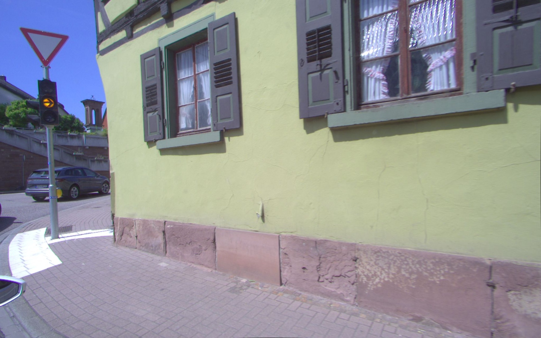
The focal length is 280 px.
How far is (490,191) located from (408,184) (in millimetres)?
578

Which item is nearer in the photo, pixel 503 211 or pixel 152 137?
pixel 503 211

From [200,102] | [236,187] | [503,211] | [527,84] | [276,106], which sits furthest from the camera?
[200,102]

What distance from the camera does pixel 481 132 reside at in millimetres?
2185

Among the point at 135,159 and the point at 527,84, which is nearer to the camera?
the point at 527,84

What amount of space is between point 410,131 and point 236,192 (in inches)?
83.8

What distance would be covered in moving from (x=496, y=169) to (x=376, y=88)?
124 centimetres

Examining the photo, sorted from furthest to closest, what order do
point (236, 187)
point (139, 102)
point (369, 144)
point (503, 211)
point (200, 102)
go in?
point (139, 102), point (200, 102), point (236, 187), point (369, 144), point (503, 211)

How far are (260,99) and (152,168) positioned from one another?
7.63ft

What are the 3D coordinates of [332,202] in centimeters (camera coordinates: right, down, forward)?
(64, 28, 287)

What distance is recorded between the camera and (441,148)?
2.34 meters

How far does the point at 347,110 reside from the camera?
2.74m

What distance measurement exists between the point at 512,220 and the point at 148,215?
463 centimetres

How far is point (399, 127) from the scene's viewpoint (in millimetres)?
2505

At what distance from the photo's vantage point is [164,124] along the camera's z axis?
170 inches

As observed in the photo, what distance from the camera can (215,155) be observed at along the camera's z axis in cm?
377

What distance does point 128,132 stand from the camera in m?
4.89

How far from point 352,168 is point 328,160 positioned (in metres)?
0.26

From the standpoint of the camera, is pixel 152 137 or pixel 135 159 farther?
pixel 135 159

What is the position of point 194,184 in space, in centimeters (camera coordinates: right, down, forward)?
(-112, 15, 405)

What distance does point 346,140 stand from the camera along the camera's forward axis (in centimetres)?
278

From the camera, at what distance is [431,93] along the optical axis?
255 centimetres

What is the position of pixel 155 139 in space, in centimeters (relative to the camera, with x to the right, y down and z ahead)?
(-183, -53, 440)
